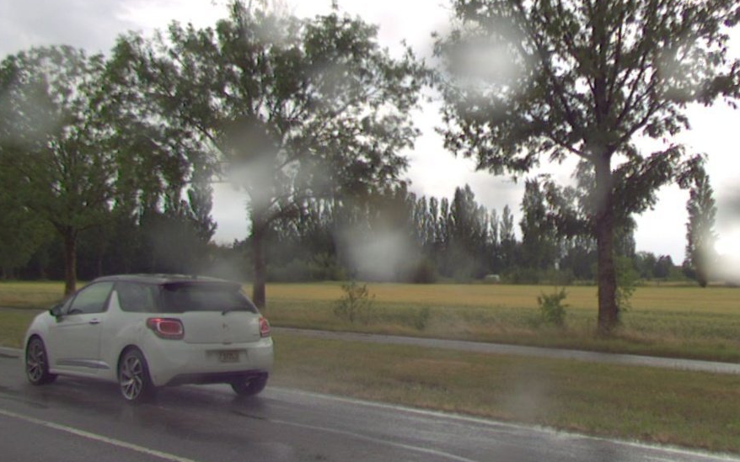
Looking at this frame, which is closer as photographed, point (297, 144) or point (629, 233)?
point (629, 233)

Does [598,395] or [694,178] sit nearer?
[598,395]

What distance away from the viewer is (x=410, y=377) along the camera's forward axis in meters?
13.3

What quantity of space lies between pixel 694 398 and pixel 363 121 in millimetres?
21671

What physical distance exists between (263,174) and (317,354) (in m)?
19.5

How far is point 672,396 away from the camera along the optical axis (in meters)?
10.5

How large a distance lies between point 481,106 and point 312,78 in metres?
6.53

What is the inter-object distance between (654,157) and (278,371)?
12780 mm

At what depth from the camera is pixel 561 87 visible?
708 inches

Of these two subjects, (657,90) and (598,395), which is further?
(657,90)

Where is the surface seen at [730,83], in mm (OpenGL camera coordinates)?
(7667, 3056, -17299)

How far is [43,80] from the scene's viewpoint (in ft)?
139

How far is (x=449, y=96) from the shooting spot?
68.6ft

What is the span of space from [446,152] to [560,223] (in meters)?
3.99

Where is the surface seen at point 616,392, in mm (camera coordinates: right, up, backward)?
(3389, -2157, -11243)

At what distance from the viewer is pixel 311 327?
30.6 feet

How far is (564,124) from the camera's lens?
18.7 m

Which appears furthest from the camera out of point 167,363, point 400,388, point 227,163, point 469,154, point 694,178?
point 227,163

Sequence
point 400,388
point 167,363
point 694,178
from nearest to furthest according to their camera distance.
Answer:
point 167,363
point 400,388
point 694,178

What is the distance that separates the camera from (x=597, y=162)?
19.6 m

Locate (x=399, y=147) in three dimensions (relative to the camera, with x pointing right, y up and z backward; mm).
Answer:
(1059, 2833, -29462)

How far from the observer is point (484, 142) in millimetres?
17926

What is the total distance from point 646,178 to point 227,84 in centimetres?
1608
